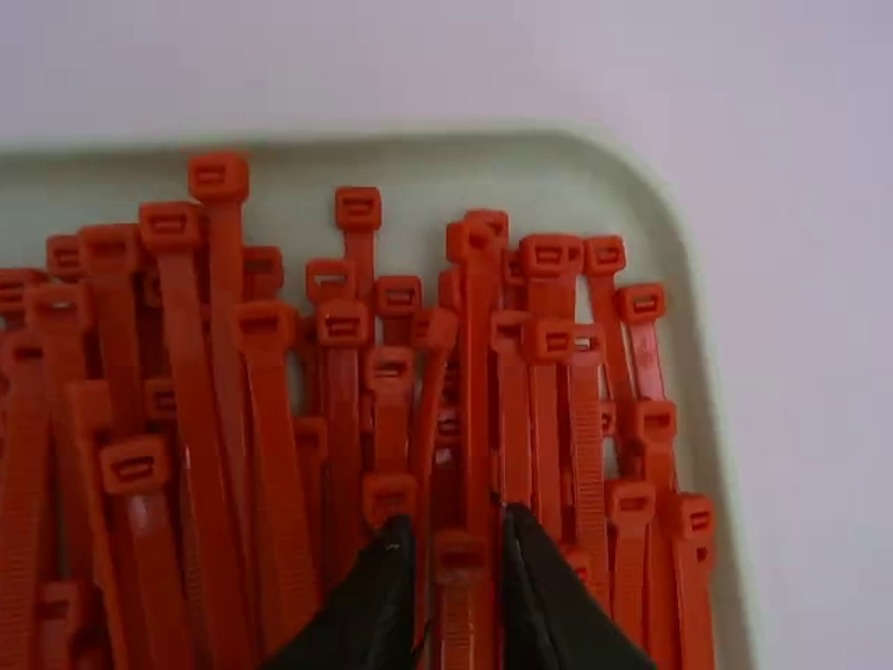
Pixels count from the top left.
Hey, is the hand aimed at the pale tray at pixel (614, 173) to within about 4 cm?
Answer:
no
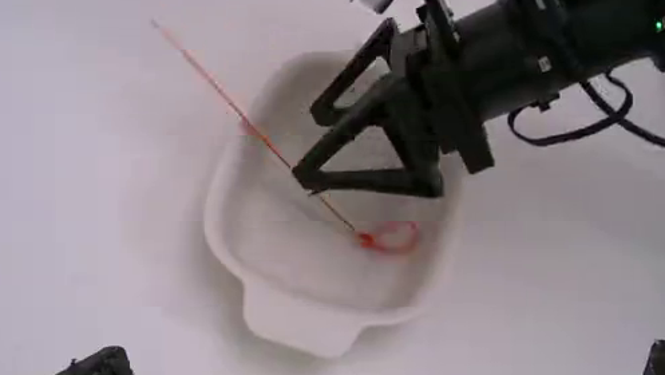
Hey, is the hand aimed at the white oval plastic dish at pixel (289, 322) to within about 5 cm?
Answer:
no
